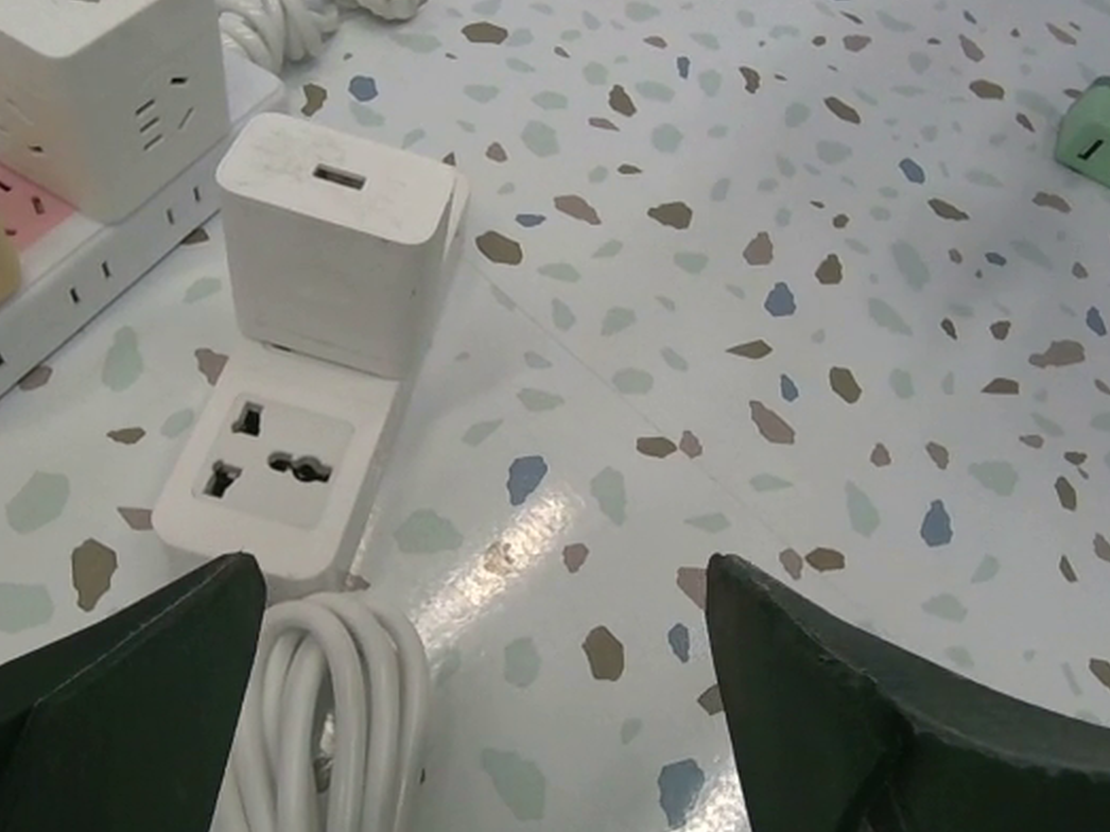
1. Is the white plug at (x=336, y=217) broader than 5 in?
No
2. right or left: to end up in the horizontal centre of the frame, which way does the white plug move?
right
